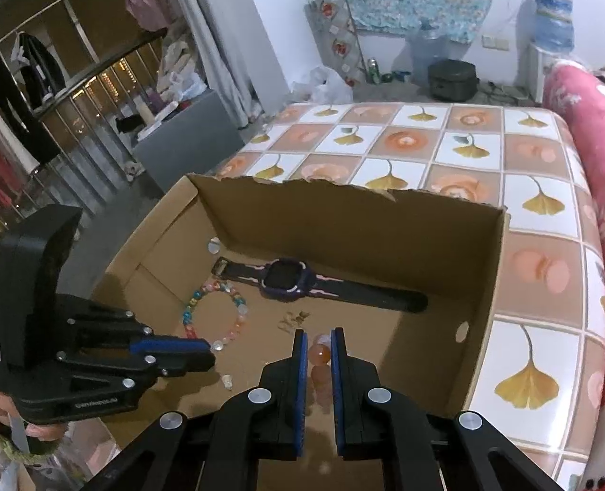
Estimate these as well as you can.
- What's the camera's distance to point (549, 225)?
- Roughly 0.22 metres
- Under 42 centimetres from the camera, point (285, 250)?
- Yes
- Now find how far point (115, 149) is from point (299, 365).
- Roughly 2.73 metres
